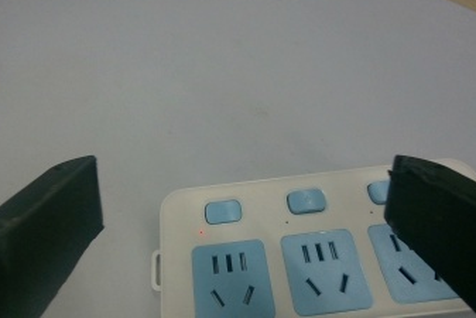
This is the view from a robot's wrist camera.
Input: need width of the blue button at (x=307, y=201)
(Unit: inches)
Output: 0.4 in.
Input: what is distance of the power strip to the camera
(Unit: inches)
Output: 5.6 in.
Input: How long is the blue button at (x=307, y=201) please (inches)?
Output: 0.7 in.
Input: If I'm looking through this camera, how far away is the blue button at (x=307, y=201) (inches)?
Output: 6.0 in.
